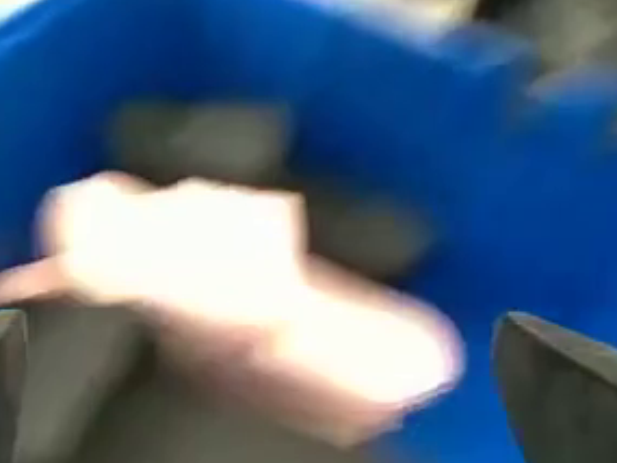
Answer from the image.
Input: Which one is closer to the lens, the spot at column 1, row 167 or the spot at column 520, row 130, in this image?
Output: the spot at column 1, row 167
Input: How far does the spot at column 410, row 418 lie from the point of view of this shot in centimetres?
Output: 45.6 centimeters
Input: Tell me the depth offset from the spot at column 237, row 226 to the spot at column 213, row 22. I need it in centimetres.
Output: 10.2 centimeters
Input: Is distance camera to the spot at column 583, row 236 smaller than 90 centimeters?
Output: yes
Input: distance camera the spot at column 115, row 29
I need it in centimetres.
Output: 44.1 centimeters
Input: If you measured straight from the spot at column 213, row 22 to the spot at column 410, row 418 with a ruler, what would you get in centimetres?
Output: 29.5 centimeters
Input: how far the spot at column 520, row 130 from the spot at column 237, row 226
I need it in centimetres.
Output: 21.0 centimeters
